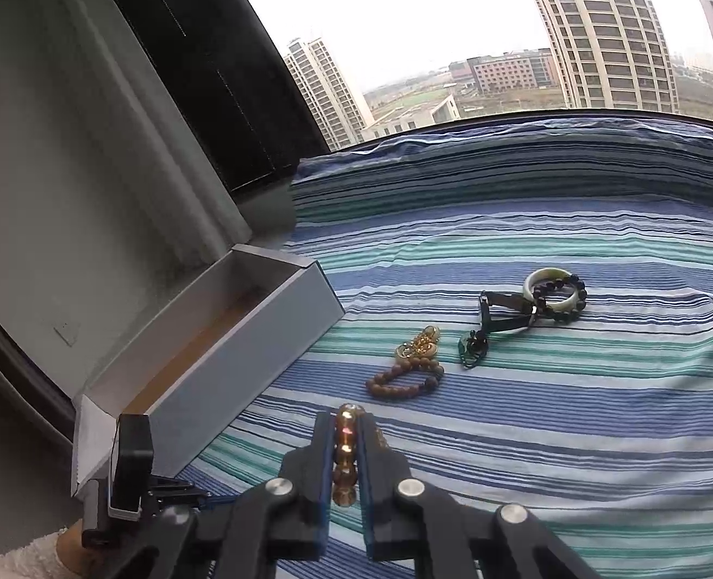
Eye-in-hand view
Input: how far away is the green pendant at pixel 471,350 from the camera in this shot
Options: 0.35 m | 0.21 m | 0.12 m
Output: 0.35 m
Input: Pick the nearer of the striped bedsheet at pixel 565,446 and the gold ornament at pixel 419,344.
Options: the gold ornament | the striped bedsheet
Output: the striped bedsheet
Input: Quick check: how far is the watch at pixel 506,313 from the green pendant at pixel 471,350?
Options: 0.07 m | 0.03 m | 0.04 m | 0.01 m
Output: 0.07 m
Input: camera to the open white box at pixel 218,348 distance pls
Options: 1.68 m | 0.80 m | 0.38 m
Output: 0.38 m
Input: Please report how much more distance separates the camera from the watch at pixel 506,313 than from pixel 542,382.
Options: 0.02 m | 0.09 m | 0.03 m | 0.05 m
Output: 0.09 m
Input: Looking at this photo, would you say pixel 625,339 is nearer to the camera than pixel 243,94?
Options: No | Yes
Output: Yes
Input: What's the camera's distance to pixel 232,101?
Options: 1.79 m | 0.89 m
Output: 0.89 m
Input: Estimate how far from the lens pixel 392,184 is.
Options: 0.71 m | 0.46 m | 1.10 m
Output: 0.71 m
